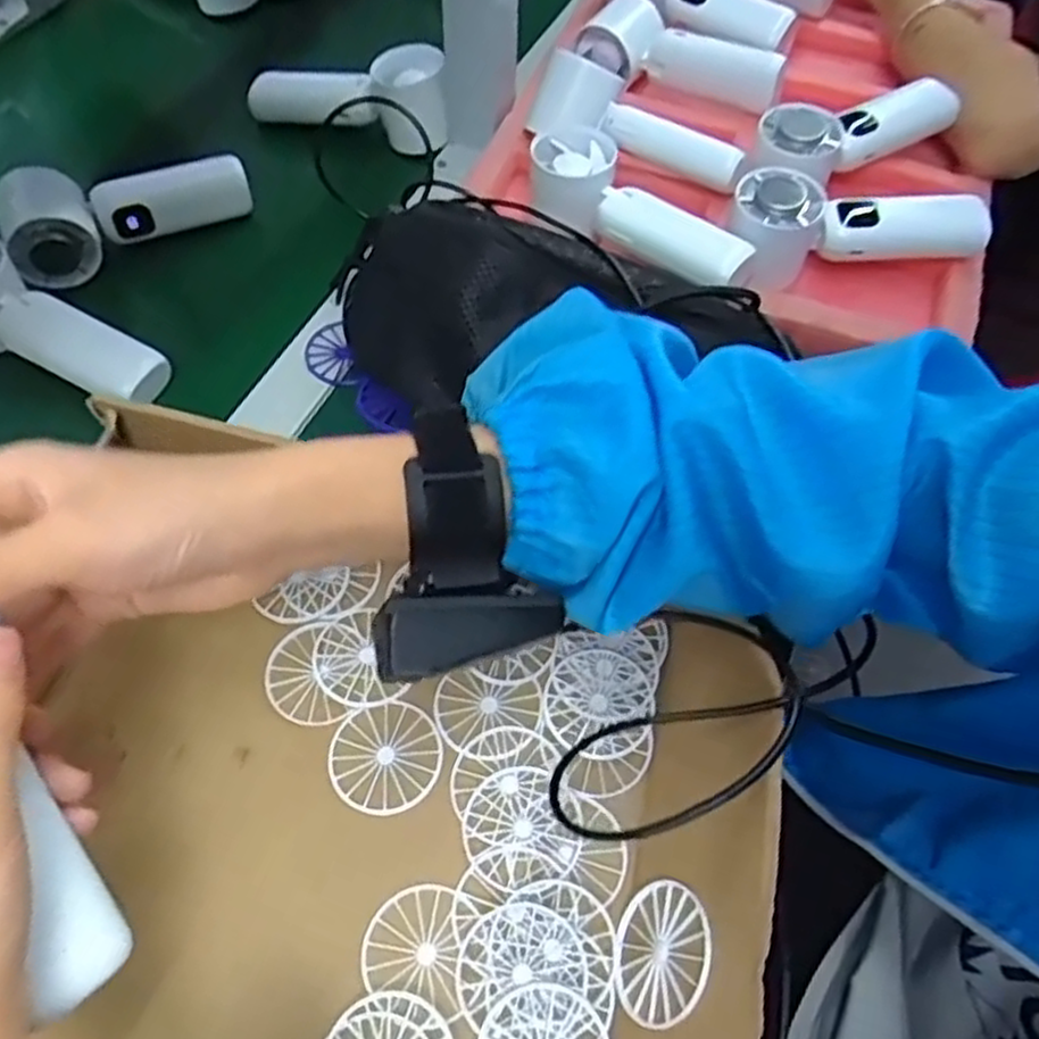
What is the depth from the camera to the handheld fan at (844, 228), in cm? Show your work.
Edge pixels: (730, 231), (989, 208)
True span across the line of sight ≈ 16.3 cm
Span in the image = √((989 − 730)² + (231 − 208)²) = 260 px
Focal length ≈ 820 px
Depth = focal length × true span / span in the image = 820 × 16.3 / 260 = 51.4 cm
